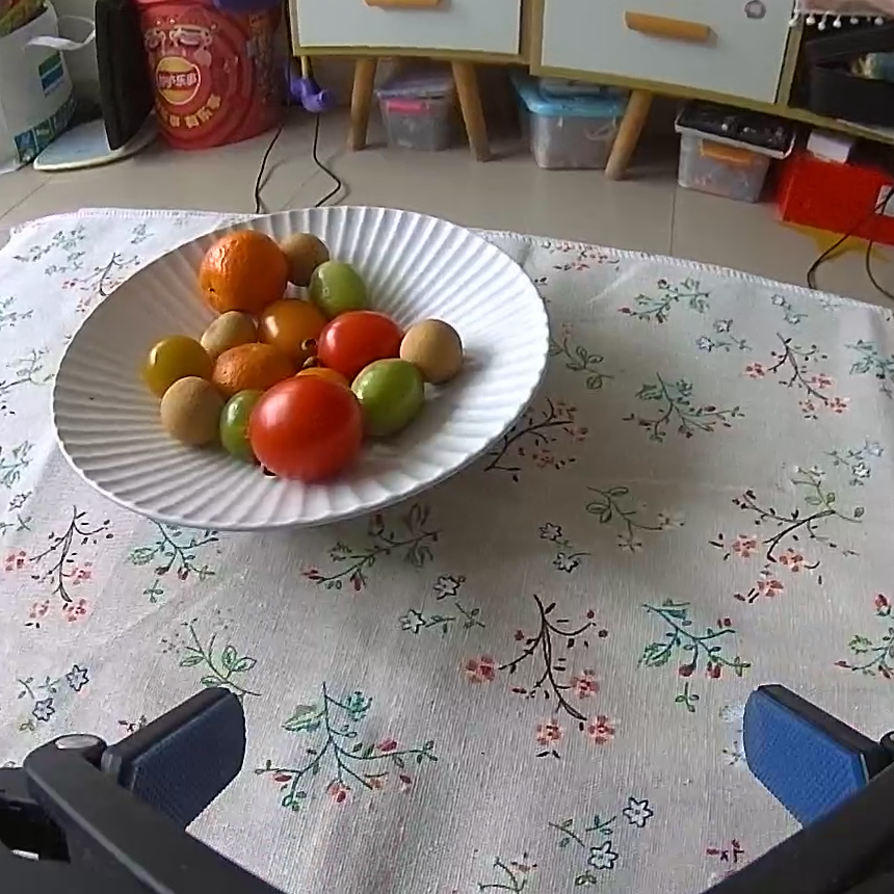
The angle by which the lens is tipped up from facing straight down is 44°.
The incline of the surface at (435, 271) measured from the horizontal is 29°.
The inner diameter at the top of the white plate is 0.194 m.
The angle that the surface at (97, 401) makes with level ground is 29°.
